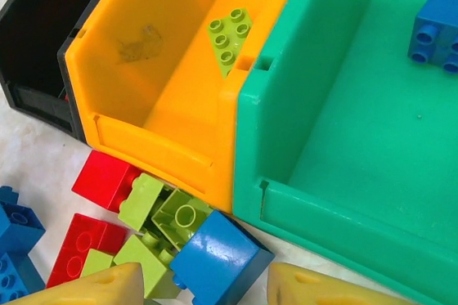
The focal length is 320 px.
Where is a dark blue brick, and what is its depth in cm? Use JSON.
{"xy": [441, 23], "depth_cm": 15.1}
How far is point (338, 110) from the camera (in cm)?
18.8
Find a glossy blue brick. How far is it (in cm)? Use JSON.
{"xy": [216, 255], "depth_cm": 15.9}
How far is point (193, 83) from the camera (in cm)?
24.4
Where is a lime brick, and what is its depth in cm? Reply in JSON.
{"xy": [228, 36], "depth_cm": 22.2}
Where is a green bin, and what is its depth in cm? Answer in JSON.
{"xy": [326, 211], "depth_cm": 13.2}
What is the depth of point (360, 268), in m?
0.130
